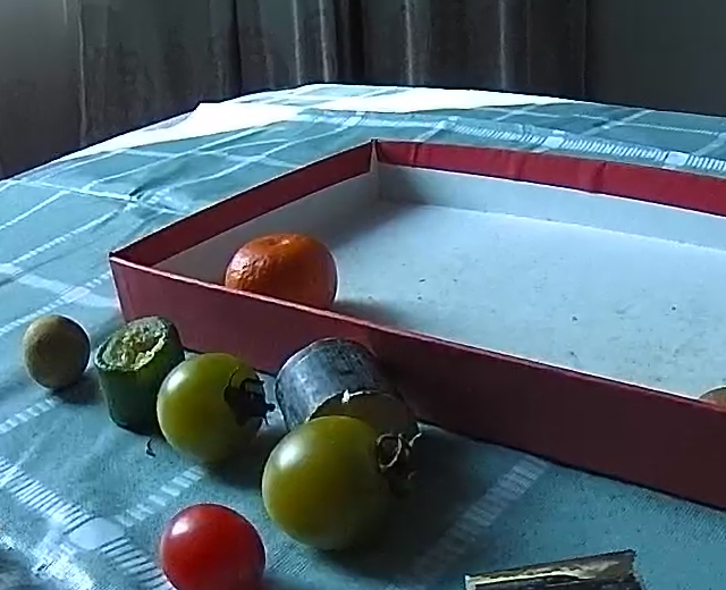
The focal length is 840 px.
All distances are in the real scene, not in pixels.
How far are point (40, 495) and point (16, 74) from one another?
0.905 m

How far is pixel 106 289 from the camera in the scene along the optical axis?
41.5cm

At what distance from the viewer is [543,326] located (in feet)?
1.038

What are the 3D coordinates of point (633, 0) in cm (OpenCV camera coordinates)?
(42.0, -50.3, 131.0)

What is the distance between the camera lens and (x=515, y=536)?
21.1 cm

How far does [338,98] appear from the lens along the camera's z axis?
816 mm

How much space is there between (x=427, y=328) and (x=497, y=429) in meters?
0.087

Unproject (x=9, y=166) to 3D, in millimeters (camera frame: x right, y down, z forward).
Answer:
(-458, -176, 1021)

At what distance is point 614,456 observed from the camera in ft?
0.725

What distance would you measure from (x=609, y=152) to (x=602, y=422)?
0.353 meters

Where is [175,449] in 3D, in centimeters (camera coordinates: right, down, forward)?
(-6.0, 4.6, 26.1)

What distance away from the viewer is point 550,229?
40.7 cm

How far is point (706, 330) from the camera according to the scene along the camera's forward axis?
0.300 metres

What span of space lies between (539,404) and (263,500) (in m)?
0.084

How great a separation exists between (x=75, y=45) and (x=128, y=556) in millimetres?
933

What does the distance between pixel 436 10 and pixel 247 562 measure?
1188 millimetres

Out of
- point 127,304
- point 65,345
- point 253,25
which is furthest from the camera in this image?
point 253,25

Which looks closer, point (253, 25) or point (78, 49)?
point (78, 49)

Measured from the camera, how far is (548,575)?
0.131 meters

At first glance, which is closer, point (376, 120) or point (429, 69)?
point (376, 120)

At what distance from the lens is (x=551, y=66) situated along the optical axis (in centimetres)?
142.5

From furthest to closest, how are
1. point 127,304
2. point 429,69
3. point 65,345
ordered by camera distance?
point 429,69, point 127,304, point 65,345
